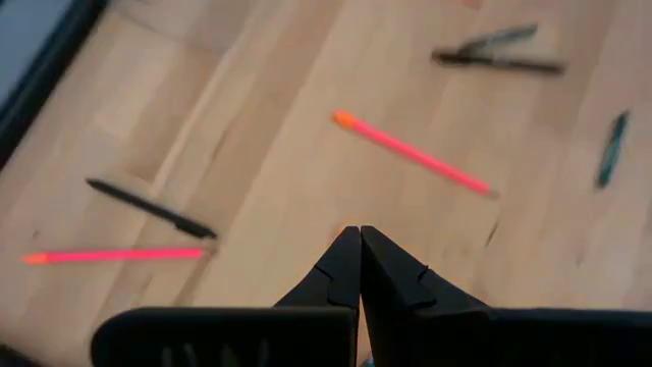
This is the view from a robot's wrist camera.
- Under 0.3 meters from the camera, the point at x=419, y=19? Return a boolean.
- false
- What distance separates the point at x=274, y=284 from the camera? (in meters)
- 0.319 meters
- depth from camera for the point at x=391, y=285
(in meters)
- 0.068 meters
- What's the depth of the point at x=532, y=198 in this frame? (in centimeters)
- 33.7 centimeters
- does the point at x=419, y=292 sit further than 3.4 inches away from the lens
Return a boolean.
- false
